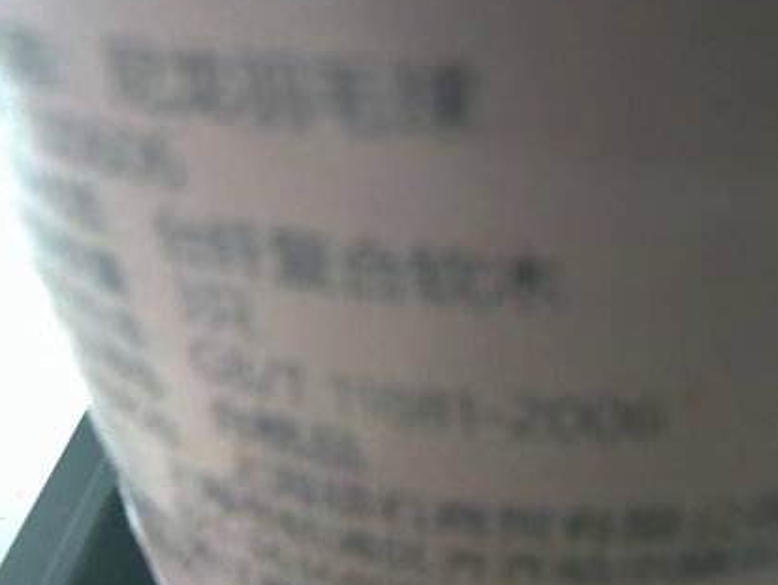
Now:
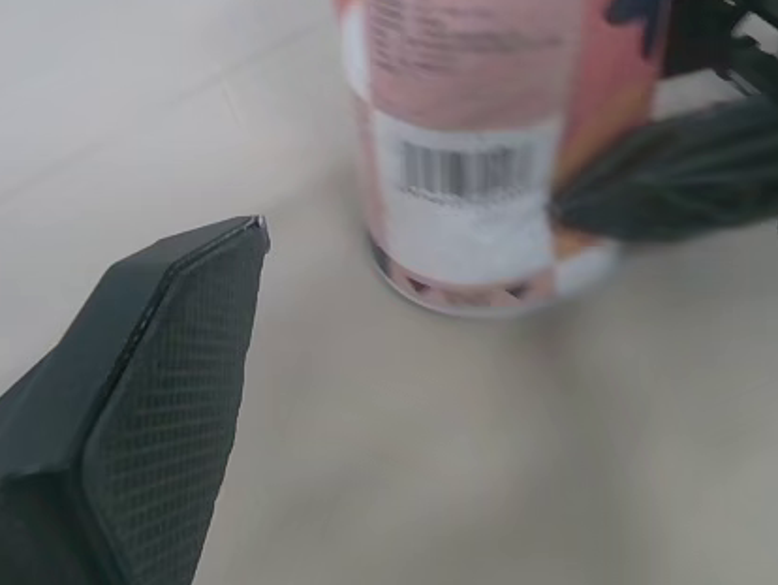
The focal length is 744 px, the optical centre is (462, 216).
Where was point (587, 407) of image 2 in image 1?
out of view
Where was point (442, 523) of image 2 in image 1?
out of view
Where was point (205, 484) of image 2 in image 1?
on the gripper
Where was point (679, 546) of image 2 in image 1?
out of view
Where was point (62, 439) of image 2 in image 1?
on the gripper
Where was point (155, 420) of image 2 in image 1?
on the gripper
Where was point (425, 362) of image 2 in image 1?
out of view
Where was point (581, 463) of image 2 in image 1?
out of view
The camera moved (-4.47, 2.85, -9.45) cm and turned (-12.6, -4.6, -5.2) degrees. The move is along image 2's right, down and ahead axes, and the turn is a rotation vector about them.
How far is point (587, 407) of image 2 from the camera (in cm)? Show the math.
In image 1: out of view, so can't triangulate
Depth ~ 15.7 cm
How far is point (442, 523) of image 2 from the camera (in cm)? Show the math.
In image 1: out of view, so can't triangulate
Depth ~ 13.6 cm
